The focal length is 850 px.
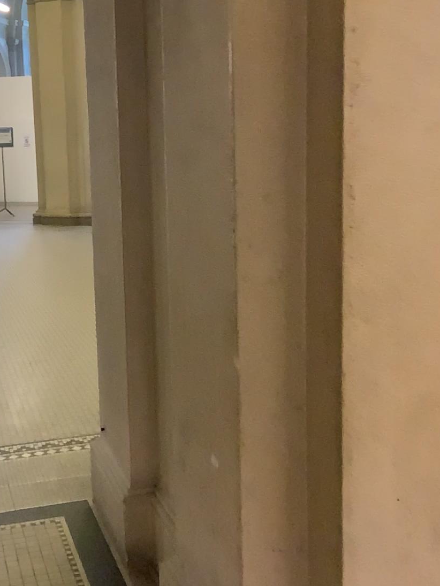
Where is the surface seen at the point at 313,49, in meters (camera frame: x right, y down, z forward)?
(0.20, -0.53, 1.86)

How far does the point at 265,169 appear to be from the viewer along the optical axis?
1.89 meters

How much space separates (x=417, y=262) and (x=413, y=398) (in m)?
0.30

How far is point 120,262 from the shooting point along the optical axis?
2.94m

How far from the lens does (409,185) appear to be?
1.83 metres

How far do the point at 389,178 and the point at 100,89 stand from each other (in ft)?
4.77

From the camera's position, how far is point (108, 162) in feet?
9.47

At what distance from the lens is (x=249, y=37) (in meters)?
1.82

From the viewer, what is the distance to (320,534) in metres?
2.07

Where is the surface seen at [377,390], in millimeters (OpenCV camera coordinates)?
(340, 211, 1886)

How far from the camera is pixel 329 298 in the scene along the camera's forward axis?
6.34 feet

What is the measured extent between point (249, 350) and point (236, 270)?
191mm

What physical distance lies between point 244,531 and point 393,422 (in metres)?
0.45

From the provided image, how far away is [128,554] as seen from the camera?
3084 millimetres

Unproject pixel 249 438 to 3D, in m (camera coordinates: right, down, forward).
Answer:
(0.07, 0.34, 2.02)

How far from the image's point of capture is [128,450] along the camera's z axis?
3123mm
